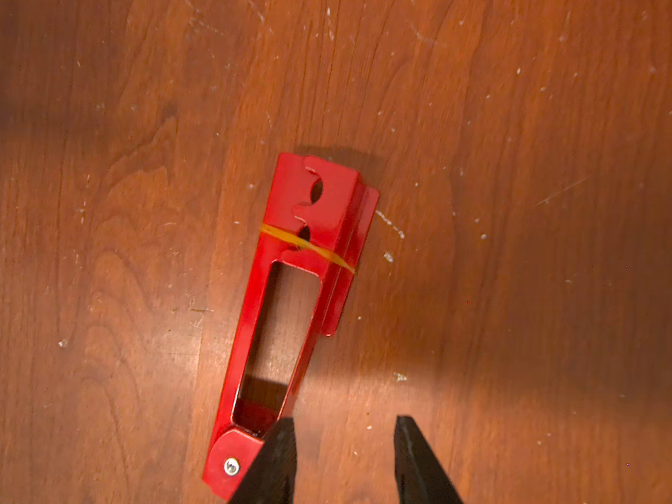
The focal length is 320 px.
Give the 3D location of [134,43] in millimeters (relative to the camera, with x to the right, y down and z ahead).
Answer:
(-101, -98, 169)

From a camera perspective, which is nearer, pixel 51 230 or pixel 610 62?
pixel 610 62

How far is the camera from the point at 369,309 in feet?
0.524

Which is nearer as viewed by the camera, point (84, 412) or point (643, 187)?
point (643, 187)

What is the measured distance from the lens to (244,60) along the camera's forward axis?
0.165m

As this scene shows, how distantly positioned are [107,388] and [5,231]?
3.62 inches

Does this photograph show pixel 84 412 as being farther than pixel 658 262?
Yes

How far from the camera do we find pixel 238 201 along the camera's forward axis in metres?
0.165

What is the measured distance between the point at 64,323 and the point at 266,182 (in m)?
0.125

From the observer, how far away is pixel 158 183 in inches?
6.62

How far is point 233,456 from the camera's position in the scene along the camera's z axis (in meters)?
0.139

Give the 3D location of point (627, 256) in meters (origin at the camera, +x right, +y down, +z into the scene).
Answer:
(0.144, 0.002, 0.150)

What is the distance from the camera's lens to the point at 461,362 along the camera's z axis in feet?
0.513

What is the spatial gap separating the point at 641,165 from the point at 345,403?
0.602 feet

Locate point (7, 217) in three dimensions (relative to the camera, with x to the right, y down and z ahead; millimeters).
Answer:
(-169, -16, 174)

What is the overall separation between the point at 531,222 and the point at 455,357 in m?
0.073

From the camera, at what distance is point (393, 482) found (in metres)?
0.159

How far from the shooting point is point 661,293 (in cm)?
14.9

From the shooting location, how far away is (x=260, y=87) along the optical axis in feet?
0.539

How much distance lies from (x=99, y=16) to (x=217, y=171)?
95 mm

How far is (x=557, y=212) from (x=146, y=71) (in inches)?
8.52
